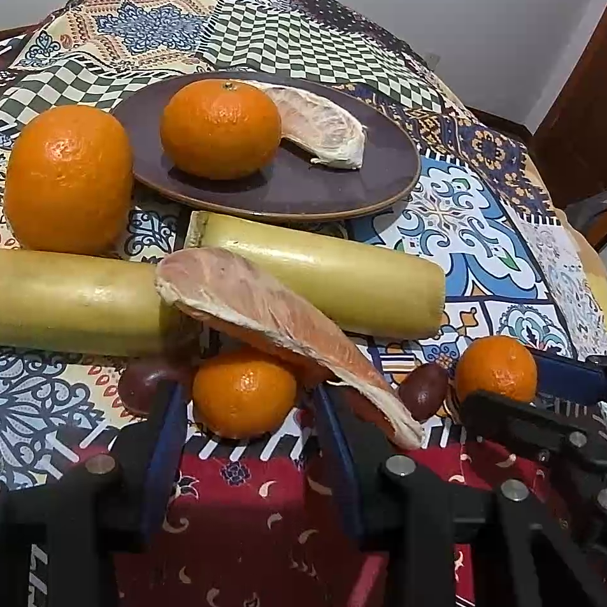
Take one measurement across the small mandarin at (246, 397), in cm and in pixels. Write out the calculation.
Physical size ~ 3.2 cm
Edge pixels: (195, 373), (286, 416)
Size in the image = sqrt((286 - 195)**2 + (416 - 373)**2) = 101 px
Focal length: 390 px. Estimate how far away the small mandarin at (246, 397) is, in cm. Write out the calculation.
Depth = focal length * physical size / size in the image = 390 * 3.2 / 101 = 12.4 cm
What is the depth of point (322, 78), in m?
0.337
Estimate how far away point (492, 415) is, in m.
0.117
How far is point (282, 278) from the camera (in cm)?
14.7
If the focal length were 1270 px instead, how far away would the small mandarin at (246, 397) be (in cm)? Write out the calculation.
Depth = focal length * physical size / size in the image = 1270 * 3.2 / 101 = 40.2 cm
